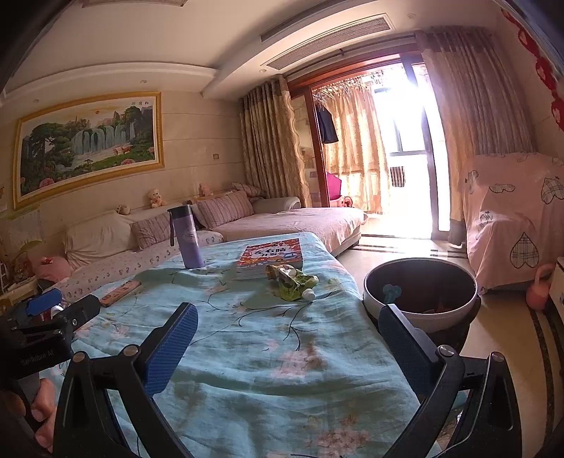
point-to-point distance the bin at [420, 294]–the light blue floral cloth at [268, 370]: 0.33 m
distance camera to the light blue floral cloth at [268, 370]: 0.22 m
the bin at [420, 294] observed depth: 0.37 m
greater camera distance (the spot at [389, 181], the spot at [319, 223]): the spot at [389, 181]
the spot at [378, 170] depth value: 3.32 m
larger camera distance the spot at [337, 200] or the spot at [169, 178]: the spot at [337, 200]
